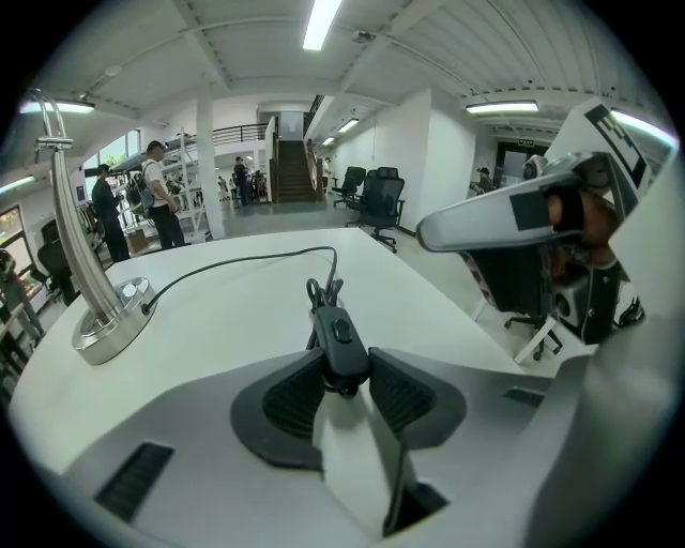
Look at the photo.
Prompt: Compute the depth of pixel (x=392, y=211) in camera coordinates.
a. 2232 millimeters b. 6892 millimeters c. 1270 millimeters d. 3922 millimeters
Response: a. 2232 millimeters

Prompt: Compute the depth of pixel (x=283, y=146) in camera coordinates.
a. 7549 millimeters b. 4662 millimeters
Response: b. 4662 millimeters

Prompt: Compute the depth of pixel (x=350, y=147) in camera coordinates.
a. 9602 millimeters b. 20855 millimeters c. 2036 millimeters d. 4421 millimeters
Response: d. 4421 millimeters

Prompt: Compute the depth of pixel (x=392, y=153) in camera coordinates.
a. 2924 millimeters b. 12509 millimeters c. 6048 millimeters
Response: a. 2924 millimeters

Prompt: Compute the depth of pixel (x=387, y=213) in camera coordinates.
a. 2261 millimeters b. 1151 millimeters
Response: a. 2261 millimeters

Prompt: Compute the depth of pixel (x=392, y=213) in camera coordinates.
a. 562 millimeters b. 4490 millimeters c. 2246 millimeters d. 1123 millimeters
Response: c. 2246 millimeters

